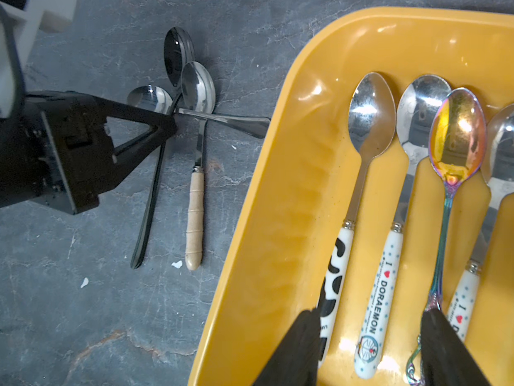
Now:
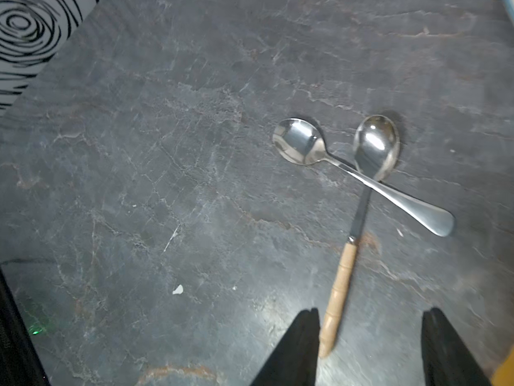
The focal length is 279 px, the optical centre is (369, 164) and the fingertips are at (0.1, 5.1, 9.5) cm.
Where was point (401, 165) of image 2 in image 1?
[224, 96]
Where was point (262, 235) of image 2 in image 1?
[137, 205]
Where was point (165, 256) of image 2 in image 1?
[70, 262]
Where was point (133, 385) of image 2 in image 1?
[66, 376]
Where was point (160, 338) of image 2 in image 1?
[78, 328]
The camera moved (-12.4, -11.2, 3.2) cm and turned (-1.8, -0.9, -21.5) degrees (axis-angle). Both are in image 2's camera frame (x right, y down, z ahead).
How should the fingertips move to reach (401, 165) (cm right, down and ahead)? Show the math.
Match in image 1: (224, 96)
Lens distortion: small
With the camera's turn undone = (224, 96) rotated by (1.8, 0.9, 21.5) degrees = (265, 39)
Shift in x = 265 − 401 = -136 px
Pixels from centre = 265 − 369 = -104 px
Depth = (focal length × move right − pixels from centre × move ahead) / shift = (279 × (-12.4) − (-104) × 3.2) / (-136) = (-3459.6 − (-332.8)) / (-136) = -3126.8 / (-136) = 23.0 cm
Right of the camera = (x − centre x) × depth / focal length = (401 − 369) × 23.0 / 279 = 2.6 cm
Down from the camera = (y − centre y) × depth / focal length = (165 − 164) × 23.0 / 279 = 0.1 cm
From the fingertips = (right, down, depth) − fingertips = (2.6, 0.1, 23.0) − (0.1, 5.1, 9.5) = (2.5, -5.0, 13.5) cm
If I closed now, would that point be between the fingertips? no
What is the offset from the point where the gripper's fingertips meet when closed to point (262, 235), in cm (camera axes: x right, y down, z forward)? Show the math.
Match in image 1: (137, 205)
Lens distortion: small
With the camera's turn undone = (137, 205) rotated by (1.8, 0.9, 21.5) degrees = (147, 110)
Shift in y = 110 − 235 = -125 px
Pixels from centre = 110 − 164 = -54 px
Depth = (focal length × move down − pixels from centre × move ahead) / shift = (279 × (-11.2) − (-54) × 3.2) / (-125) = (-3124.8 − (-172.8)) / (-125) = -2952 / (-125) = 23.6 cm
Right of the camera ≈ -9.1 cm
Down from the camera ≈ 5.6 cm
From the fingertips = (right, down, depth) − fingertips = (-9.1, 5.6, 23.6) − (0.1, 5.1, 9.5) = (-9.2, 0.5, 14.1) cm
If I closed now, would that point be between the fingertips? no
